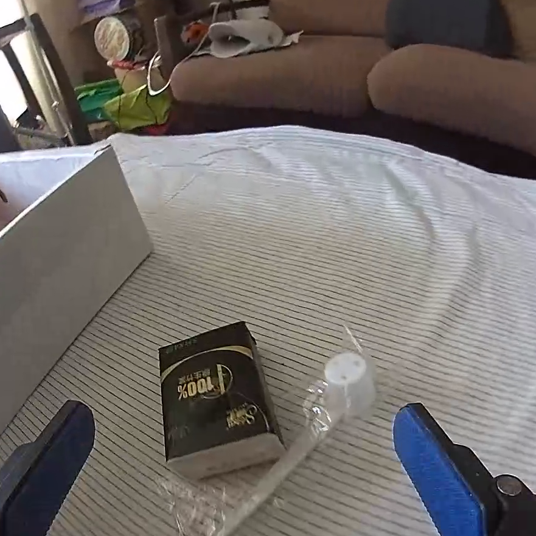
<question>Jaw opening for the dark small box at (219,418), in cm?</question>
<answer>I'd put it at 4.9cm.</answer>
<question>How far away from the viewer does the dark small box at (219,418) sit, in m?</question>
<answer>Looks like 0.157m.</answer>
